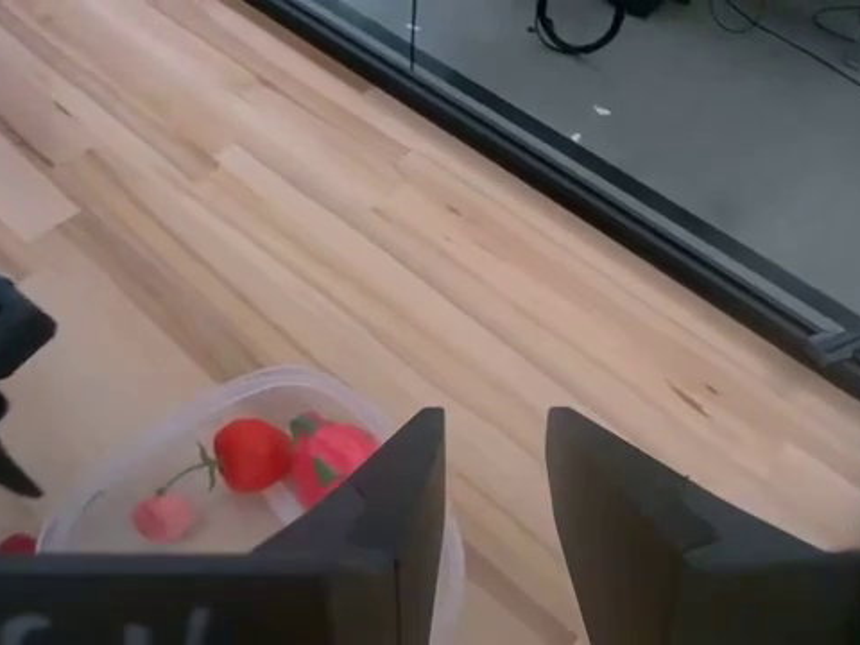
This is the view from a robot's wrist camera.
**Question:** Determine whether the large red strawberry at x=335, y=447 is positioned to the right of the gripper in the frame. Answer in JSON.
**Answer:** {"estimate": false}

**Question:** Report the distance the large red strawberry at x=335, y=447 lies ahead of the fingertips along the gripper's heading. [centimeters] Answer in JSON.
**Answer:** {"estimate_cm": 15.3}

